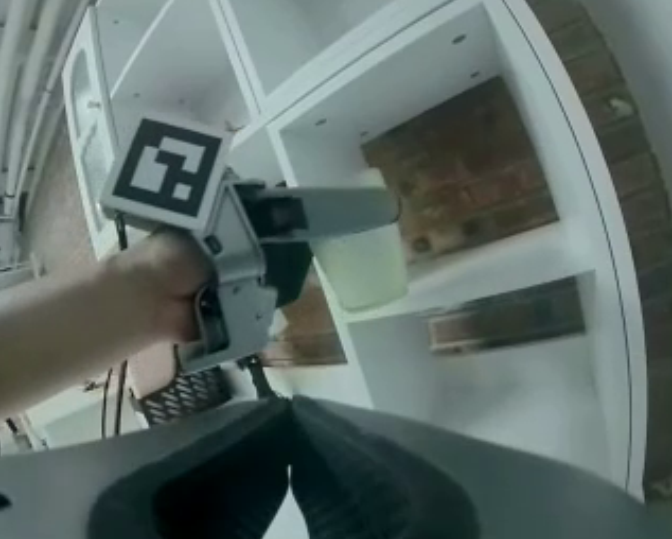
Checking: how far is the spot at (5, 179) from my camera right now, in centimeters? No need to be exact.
189 centimeters.

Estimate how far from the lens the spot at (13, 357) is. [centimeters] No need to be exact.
13 centimeters.

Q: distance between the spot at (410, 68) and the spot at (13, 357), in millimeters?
422 millimeters.

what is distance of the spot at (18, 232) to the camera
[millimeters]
2592 millimeters.

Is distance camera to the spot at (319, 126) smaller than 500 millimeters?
Yes.

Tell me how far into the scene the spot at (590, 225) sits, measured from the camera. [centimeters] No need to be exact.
23 centimeters.

